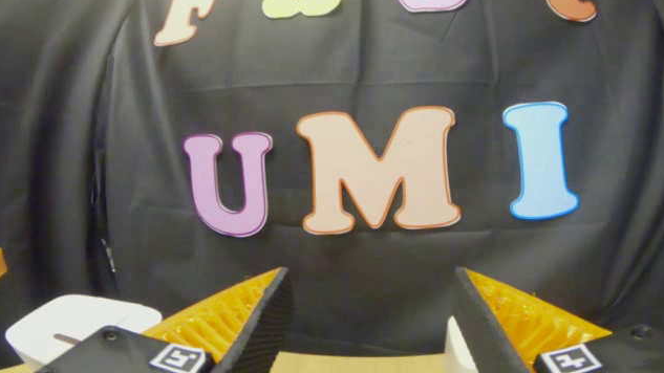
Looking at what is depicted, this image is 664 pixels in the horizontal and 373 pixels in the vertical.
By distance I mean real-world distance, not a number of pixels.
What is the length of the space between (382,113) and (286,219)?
38.4 centimetres

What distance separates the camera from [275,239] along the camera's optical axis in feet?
2.826

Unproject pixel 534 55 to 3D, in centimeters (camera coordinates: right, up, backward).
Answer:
(54.8, 39.6, -73.1)

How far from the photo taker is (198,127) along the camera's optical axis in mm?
913

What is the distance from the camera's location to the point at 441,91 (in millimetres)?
785

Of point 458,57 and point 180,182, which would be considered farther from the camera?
point 180,182

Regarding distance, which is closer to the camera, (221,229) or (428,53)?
(428,53)

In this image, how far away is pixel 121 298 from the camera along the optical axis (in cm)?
88.0

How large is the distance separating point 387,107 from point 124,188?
32.10 inches

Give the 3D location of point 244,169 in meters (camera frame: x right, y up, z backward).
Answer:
(-0.230, 0.046, -0.868)

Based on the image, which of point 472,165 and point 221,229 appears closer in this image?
point 472,165

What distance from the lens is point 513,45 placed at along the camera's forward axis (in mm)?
743

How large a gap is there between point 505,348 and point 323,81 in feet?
2.715

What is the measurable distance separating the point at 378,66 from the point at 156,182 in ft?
2.464

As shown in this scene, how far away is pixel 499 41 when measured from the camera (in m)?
0.751

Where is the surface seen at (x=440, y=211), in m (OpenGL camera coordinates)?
(0.258, -0.072, -0.785)

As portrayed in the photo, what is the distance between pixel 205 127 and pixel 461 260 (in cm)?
79.8

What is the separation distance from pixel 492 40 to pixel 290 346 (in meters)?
1.115

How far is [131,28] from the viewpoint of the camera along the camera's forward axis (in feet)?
3.128

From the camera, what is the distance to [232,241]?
889mm

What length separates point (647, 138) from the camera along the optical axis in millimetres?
606
